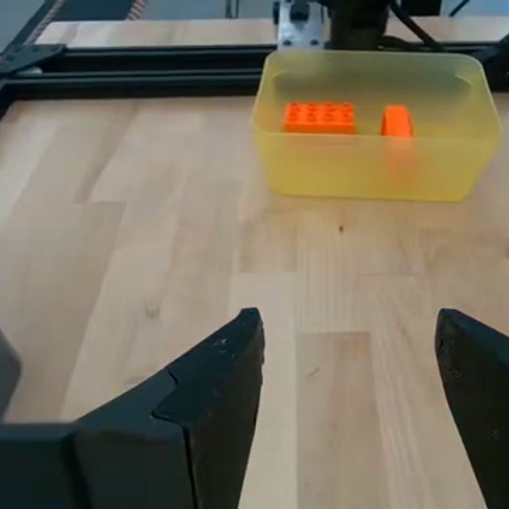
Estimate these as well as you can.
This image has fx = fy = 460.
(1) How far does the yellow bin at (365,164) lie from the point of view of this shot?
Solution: 0.348 m.
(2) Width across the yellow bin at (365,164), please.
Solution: 0.183 m.
